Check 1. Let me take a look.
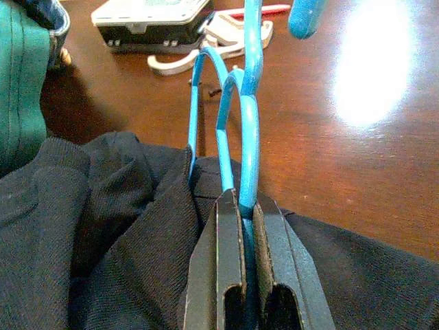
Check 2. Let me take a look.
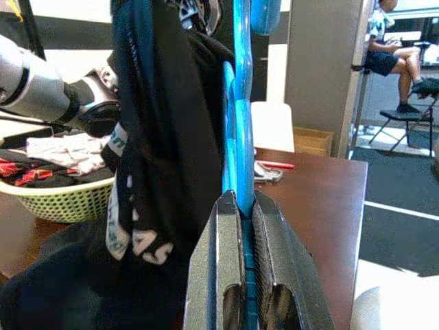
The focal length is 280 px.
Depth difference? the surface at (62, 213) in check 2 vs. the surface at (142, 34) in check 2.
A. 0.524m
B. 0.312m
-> B. 0.312m
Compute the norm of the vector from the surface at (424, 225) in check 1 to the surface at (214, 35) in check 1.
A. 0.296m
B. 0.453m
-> A. 0.296m
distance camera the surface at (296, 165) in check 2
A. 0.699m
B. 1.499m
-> A. 0.699m
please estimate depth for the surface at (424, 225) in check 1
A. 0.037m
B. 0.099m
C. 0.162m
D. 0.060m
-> C. 0.162m
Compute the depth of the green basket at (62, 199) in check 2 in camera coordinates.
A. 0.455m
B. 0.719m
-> A. 0.455m
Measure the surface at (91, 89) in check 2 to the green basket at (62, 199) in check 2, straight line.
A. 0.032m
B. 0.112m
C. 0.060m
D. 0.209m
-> D. 0.209m
